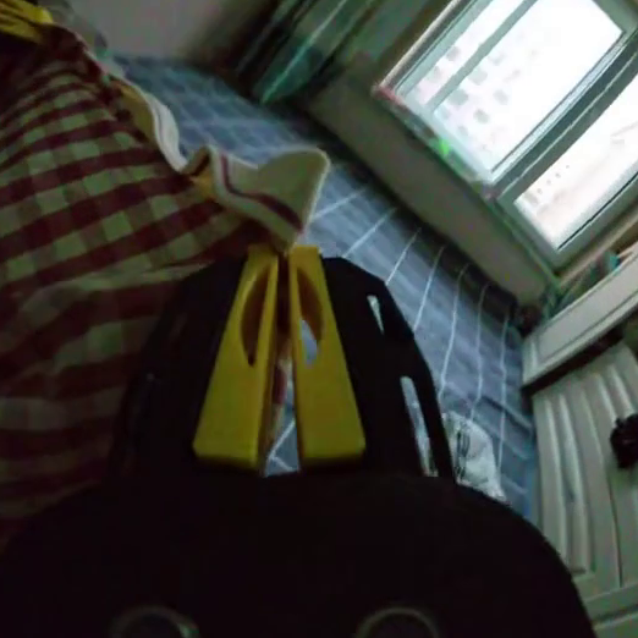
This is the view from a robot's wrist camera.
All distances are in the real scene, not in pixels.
| measured distance pixel (170,5) to pixel (572,251) | 2.61m |
| foreground pick, pixel (568,143) vs pixel (564,226) | pixel (568,143) |
| farther one between pixel (170,5) and pixel (567,229) | pixel (567,229) |
| pixel (572,251) camera range | 1.71m |
